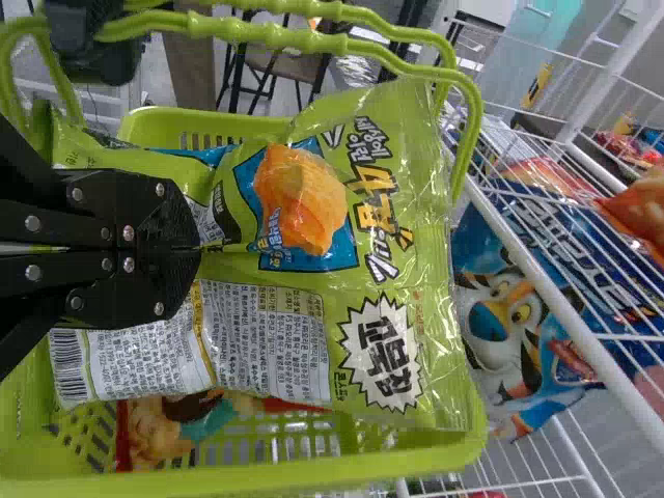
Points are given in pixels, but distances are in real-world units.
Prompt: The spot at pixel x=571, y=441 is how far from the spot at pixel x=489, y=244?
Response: 26.7 centimeters

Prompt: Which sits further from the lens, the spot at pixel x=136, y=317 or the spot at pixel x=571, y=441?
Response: the spot at pixel x=571, y=441

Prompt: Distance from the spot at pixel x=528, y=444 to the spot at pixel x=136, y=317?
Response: 53.1 centimeters

